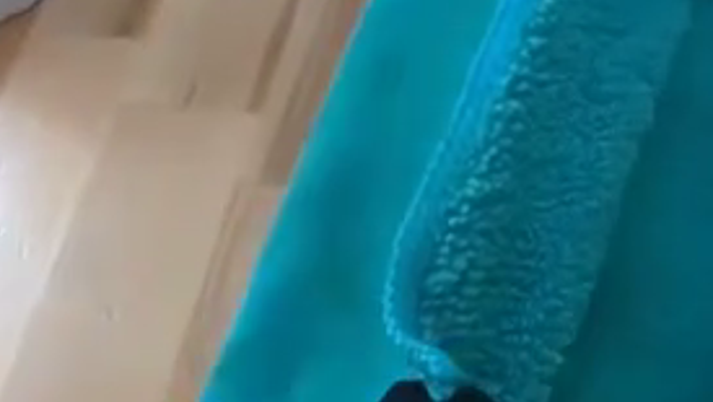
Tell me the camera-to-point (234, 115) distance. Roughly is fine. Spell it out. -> twenty-four centimetres
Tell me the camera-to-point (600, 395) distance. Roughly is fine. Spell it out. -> seventeen centimetres
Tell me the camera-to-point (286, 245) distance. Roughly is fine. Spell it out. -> twenty-one centimetres
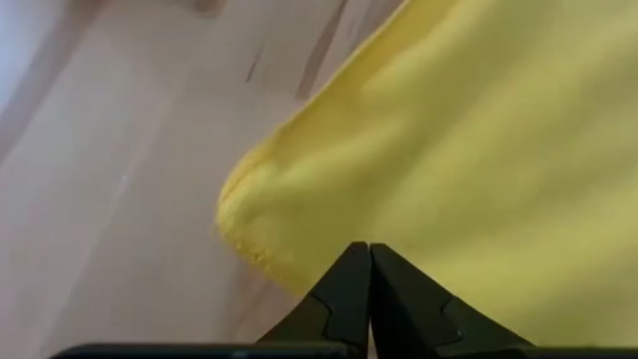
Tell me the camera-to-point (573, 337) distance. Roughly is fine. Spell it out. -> thirteen centimetres
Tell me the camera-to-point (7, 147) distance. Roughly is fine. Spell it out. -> sixteen centimetres
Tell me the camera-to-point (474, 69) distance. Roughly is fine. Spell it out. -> sixteen centimetres
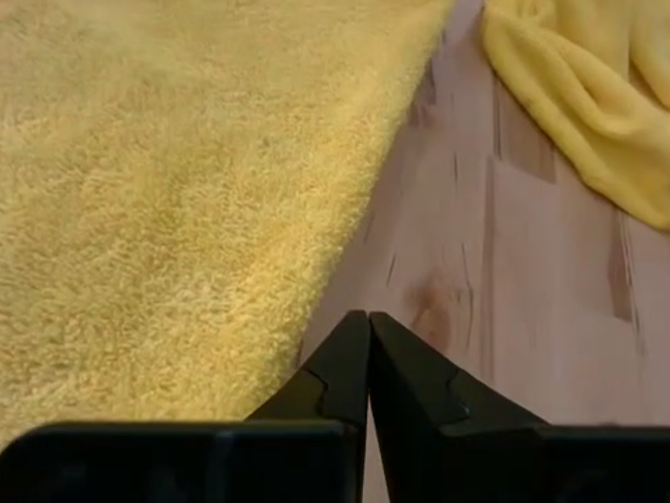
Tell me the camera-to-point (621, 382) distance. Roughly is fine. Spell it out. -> twenty centimetres
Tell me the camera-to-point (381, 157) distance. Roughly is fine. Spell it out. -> nineteen centimetres
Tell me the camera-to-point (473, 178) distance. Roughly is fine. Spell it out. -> twenty-two centimetres
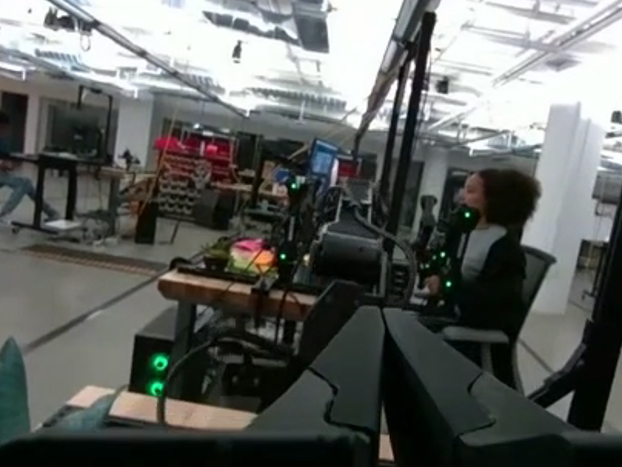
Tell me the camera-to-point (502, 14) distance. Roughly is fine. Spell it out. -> four hundred thirty-seven centimetres
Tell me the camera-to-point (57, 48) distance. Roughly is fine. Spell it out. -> five hundred twenty-five centimetres
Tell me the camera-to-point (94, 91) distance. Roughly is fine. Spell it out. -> five hundred twenty-seven centimetres
